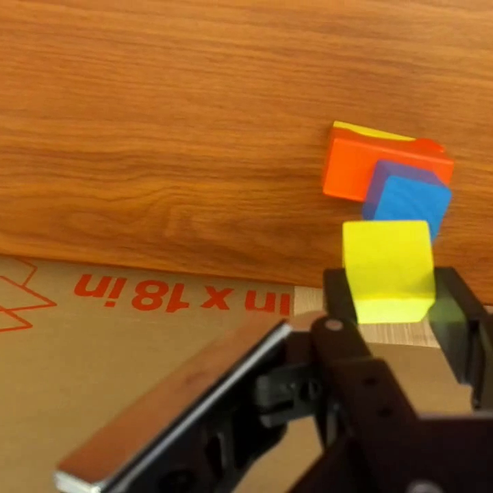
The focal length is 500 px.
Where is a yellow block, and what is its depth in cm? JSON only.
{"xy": [385, 245], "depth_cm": 17.5}
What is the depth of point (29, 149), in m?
0.335
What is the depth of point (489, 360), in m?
0.118
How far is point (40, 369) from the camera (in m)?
0.310
